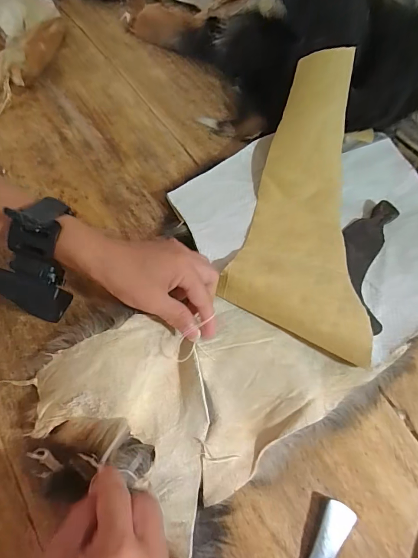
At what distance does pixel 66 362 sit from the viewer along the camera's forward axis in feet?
0.93

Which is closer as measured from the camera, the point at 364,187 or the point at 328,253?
the point at 328,253

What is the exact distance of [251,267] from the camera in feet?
1.10

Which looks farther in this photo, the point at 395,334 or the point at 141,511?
the point at 395,334

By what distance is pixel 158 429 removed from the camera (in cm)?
26.8

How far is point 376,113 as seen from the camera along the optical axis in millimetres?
397

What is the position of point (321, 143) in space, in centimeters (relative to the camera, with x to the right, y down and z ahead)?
(11.9, -14.9, 39.2)

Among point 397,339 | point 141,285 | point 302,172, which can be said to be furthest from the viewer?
point 302,172

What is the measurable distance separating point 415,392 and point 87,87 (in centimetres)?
53.0

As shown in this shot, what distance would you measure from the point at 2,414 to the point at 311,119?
1.393 ft

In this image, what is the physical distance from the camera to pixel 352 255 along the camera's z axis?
1.281 feet

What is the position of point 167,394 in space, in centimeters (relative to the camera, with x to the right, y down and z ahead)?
(-3.8, 9.9, 28.8)

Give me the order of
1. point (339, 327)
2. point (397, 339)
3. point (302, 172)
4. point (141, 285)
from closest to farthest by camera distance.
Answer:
point (141, 285) → point (339, 327) → point (397, 339) → point (302, 172)

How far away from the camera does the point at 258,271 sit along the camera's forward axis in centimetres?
33.4

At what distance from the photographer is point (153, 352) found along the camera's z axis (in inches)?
11.74

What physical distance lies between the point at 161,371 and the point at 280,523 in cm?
15.1

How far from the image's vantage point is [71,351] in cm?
28.6

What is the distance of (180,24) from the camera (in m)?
0.50

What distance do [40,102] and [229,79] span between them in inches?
10.20

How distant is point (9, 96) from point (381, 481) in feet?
1.88

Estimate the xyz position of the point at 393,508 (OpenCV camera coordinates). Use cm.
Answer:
(14.7, 18.8, 29.5)

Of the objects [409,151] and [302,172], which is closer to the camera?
[302,172]

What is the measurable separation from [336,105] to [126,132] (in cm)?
24.6
